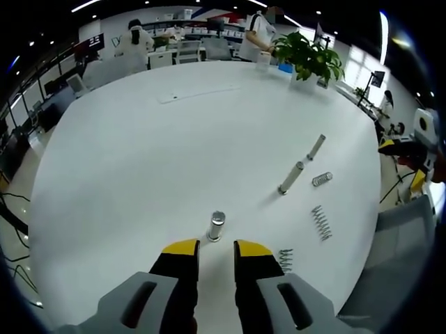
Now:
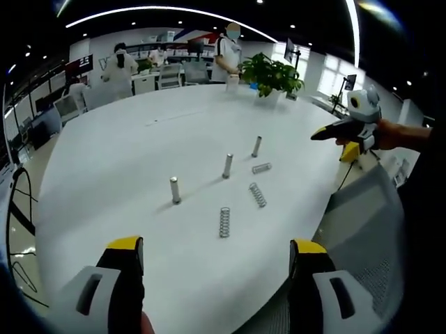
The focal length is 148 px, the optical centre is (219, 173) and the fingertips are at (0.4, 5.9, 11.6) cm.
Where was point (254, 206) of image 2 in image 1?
[317, 237]
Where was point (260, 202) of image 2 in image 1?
[325, 231]
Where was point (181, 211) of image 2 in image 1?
[223, 249]
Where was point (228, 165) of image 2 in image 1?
[293, 179]
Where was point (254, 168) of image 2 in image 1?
[315, 180]
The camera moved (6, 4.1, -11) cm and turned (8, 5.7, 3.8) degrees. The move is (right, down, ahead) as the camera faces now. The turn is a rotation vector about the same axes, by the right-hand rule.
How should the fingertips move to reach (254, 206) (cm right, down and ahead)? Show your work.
Match in image 1: (317, 237)
Lens distortion: too large to triangulate
Estimated depth ~ 26.4 cm
Right of the camera ~ 6.4 cm
Down from the camera ~ 6.1 cm
Offset = (right, down, depth) - fingertips = (6.4, 6.1, 26.4) - (0.4, 5.9, 11.6) = (6.0, 0.2, 14.8) cm
If I closed now, would that point be between the fingertips? no
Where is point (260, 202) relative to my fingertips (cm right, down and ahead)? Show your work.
Match in image 1: (325, 231)
Lens distortion: too large to triangulate
Estimated depth ~ 27.1 cm
Right of the camera ~ 7.9 cm
Down from the camera ~ 5.5 cm
Offset = (right, down, depth) - fingertips = (7.9, 5.5, 27.1) - (0.4, 5.9, 11.6) = (7.5, -0.4, 15.5) cm
If I closed now, would that point be between the fingertips? no
